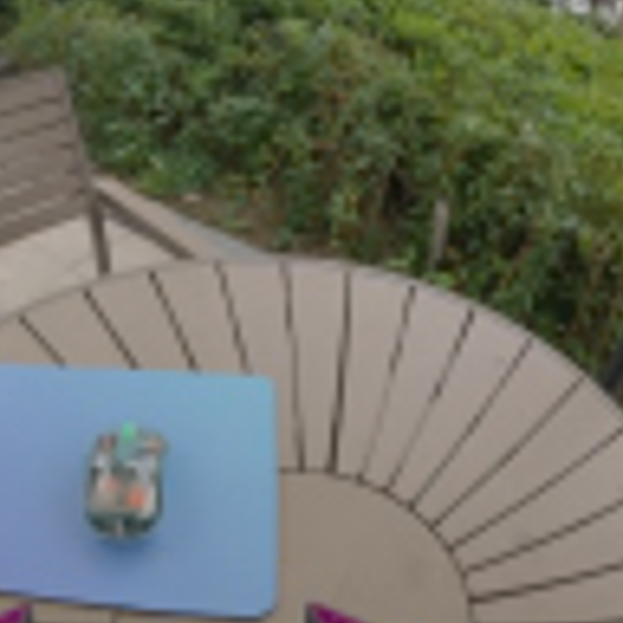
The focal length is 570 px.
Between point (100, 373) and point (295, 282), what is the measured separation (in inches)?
9.26

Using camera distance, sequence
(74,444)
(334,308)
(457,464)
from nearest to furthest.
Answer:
(74,444) < (457,464) < (334,308)

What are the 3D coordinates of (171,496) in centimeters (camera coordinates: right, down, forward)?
(-9.8, 13.2, 38.4)

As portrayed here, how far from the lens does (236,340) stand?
53.2 cm

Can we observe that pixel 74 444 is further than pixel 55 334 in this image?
No

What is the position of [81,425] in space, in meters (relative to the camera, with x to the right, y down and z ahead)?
(-0.182, 0.089, 0.419)

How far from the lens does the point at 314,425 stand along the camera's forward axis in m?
0.462

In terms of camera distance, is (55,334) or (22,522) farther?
(55,334)

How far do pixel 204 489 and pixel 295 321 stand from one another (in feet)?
0.706

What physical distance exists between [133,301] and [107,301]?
0.087 feet

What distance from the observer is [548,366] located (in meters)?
0.572

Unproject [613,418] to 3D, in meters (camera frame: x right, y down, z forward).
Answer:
(0.326, 0.095, 0.530)

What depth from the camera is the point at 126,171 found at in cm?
222.0

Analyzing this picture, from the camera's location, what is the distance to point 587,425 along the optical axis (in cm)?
51.6

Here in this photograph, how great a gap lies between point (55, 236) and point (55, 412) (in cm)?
172.0

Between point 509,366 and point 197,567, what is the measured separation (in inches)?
14.64

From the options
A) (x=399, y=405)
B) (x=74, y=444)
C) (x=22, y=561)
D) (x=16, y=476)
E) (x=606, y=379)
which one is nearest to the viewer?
(x=22, y=561)

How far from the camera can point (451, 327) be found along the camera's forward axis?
590 mm

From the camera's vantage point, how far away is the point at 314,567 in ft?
1.194

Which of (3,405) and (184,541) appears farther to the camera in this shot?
(3,405)

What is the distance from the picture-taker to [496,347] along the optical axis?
58.0cm

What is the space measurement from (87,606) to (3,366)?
246 mm

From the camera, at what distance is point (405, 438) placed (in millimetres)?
467
